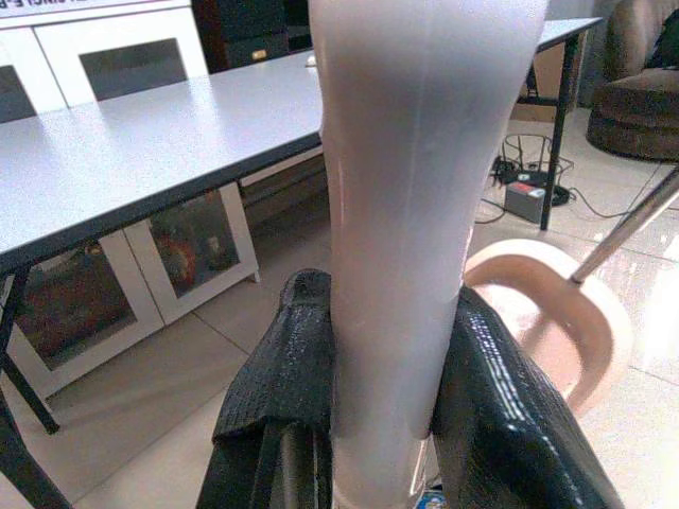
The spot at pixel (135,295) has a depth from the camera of 1.205 m.
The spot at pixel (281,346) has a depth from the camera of 0.064 m.
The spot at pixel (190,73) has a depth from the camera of 1.108 m.
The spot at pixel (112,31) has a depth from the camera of 0.989 m.
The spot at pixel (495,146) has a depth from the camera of 0.061 m.
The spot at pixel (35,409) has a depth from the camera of 1.021 m.
